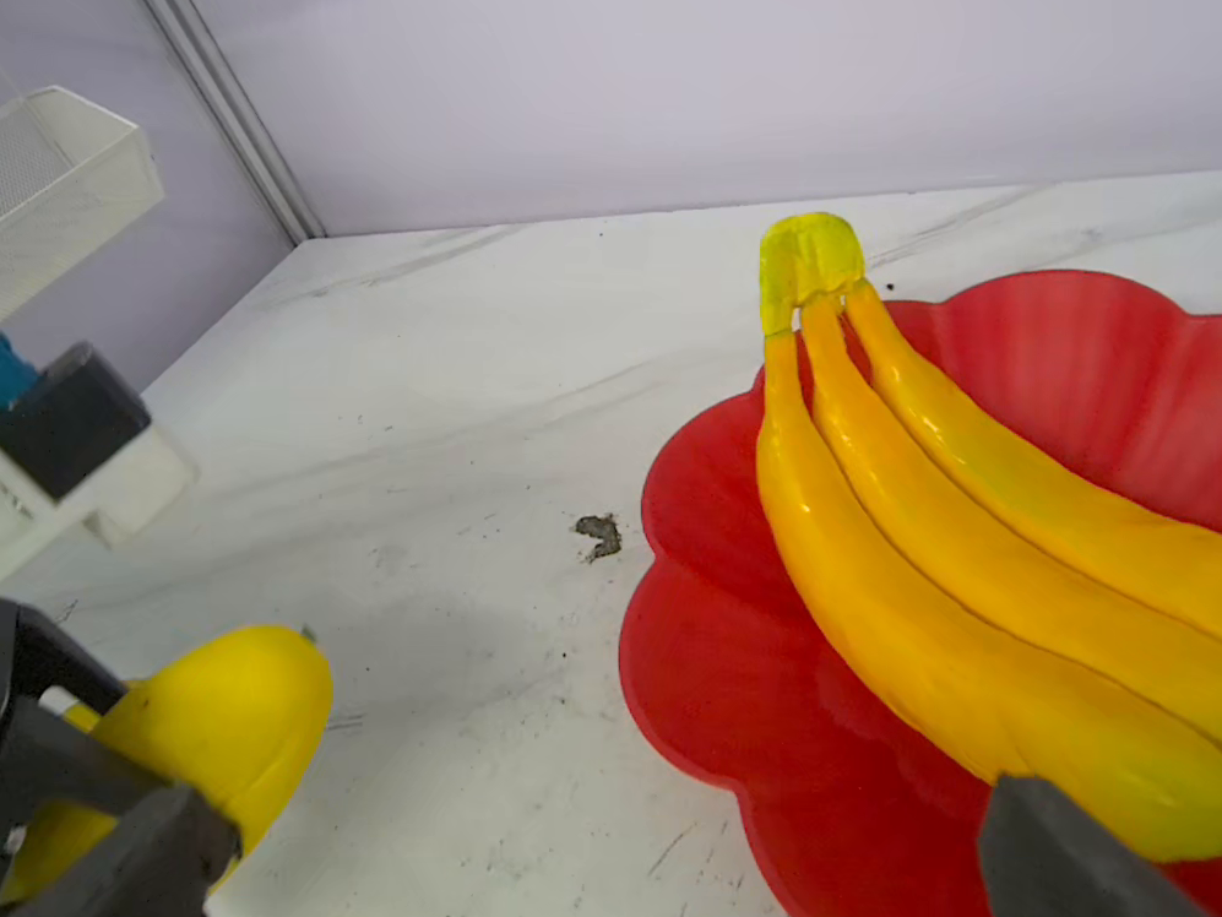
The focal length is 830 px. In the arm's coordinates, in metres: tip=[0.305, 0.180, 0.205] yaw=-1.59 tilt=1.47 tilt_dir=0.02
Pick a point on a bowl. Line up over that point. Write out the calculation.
Bowl: pixel (1210, 403)
Where the gripper would land: below the image
Offset right in the image ≈ 0.179 m
Offset up in the image ≈ 0.181 m
Image right, in the arm's axes = (cos(yaw), sin(yaw)) = (cos(-1.59), sin(-1.59)) = (-0.019, -1.000)
Image up, in the arm's axes = (-sin(yaw), cos(yaw)) = (1.000, -0.019)
Move = offset right × image right + offset up × image up = 0.179 × (-0.019, -1.000) + 0.181 × (1.000, -0.019) = (0.178, -0.182) m
New position = tip + move = (0.305, 0.180) + (0.178, -0.182) = (0.483, -0.002) m
Length of the move = √(0.178² + (-0.182)²) = 0.255 m
Lined up before the move (within 0.02 m)? 0.255 ≥ 0.02, so no
